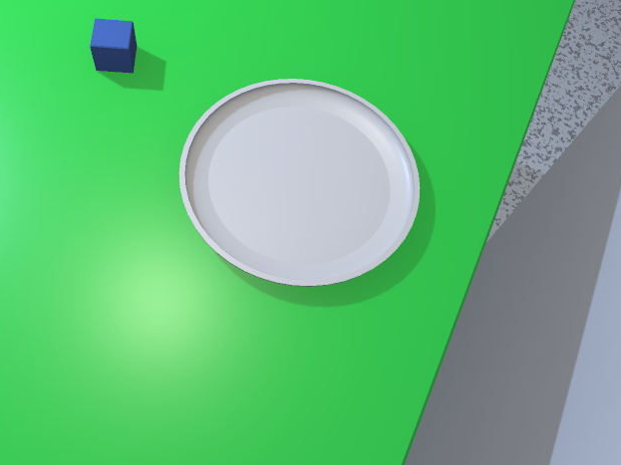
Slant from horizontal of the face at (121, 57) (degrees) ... 90°
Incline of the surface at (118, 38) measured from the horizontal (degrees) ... 0°
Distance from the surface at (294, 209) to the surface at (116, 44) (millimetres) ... 165 mm
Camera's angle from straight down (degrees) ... 28°
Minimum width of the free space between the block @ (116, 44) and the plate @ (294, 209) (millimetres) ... 65 mm
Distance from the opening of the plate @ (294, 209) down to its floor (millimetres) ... 9 mm
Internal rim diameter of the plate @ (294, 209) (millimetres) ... 151 mm
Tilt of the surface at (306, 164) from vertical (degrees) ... 90°
